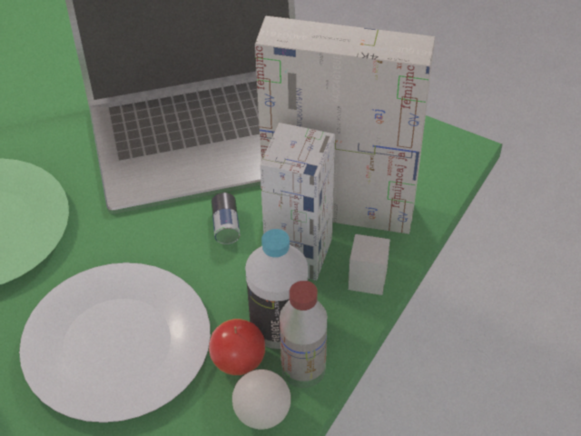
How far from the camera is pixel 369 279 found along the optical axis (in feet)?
3.858

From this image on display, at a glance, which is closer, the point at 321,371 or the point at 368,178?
the point at 321,371

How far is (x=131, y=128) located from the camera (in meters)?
1.377

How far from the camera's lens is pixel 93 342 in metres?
1.149

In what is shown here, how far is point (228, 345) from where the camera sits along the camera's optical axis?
3.551 ft

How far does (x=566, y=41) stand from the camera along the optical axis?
283.1cm

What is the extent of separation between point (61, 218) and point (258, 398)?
40.2cm

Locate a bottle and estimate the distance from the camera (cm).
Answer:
[303, 336], 103.0 cm

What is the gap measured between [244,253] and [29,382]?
0.312m

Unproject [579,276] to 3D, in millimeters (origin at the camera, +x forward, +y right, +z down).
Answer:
(2264, 681, 138)

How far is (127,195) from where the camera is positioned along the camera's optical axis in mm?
1293

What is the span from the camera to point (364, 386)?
207.8cm

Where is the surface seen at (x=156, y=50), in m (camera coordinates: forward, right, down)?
(1.384, -0.193, -0.241)

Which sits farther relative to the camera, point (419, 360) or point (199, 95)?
point (419, 360)

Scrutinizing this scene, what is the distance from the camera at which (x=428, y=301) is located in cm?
222.4

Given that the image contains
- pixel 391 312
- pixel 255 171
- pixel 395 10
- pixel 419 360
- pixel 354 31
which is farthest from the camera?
pixel 395 10

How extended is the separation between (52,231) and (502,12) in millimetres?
2032

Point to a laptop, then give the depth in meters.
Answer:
(172,94), 1.424 meters

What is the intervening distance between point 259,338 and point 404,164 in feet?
0.900
